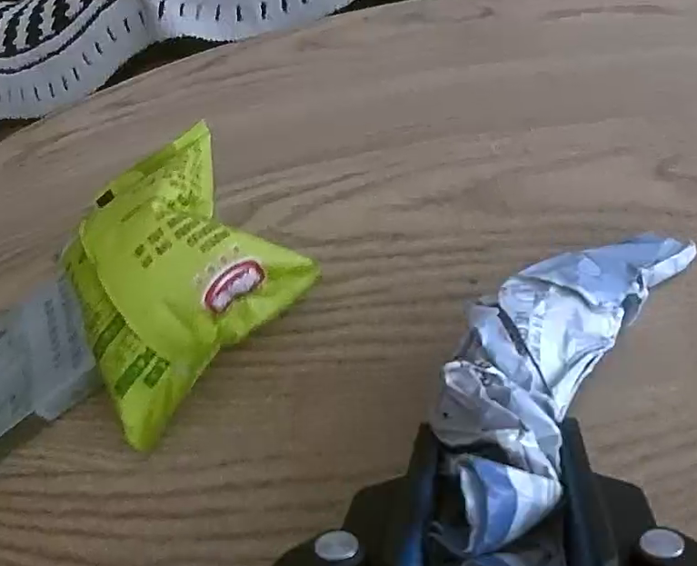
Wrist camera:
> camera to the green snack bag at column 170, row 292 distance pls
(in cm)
The depth is 15.8cm.
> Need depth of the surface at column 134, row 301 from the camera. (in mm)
Around 156mm.
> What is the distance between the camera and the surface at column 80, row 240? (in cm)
Roughly 16.4cm from the viewpoint.
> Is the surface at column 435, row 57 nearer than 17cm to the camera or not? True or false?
false
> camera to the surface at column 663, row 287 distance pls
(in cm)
The camera is 14.4cm from the surface at column 663, row 287.
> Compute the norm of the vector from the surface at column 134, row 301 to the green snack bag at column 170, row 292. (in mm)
Best guess: 11mm.
